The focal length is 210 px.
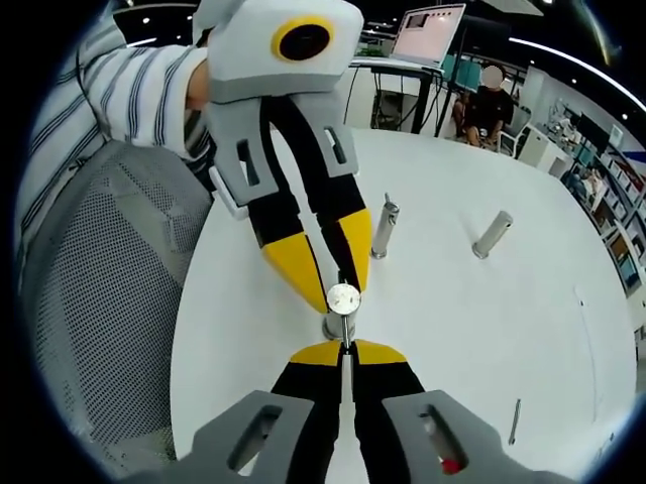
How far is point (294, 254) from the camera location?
0.100m

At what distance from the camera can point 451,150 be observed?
16.04 inches

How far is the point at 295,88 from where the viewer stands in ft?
0.309

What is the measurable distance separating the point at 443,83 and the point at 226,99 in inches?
77.24

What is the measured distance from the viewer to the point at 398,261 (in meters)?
0.213

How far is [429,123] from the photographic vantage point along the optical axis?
1.582 metres

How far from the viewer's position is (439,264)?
21.2 centimetres

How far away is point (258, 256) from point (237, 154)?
0.440 ft

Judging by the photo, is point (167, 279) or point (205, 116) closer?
point (205, 116)

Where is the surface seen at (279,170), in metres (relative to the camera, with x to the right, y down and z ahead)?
(-0.030, -0.039, 0.103)

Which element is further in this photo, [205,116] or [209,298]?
[209,298]

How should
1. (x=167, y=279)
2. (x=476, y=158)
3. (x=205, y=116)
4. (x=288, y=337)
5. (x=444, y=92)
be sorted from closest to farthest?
(x=205, y=116) < (x=288, y=337) < (x=167, y=279) < (x=476, y=158) < (x=444, y=92)

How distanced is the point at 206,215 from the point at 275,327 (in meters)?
0.192

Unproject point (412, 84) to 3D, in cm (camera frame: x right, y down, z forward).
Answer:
(64.4, -138.3, 134.9)

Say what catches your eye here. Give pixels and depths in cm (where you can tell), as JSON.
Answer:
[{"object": "person", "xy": [487, 100], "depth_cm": 124.0}, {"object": "mesh chair", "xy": [101, 303]}, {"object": "thin cotter pin", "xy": [345, 334]}, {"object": "pins", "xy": [515, 422]}]

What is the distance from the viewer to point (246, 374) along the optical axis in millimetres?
137

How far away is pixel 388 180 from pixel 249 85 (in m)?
0.253

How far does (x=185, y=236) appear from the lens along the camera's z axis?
22.1 cm
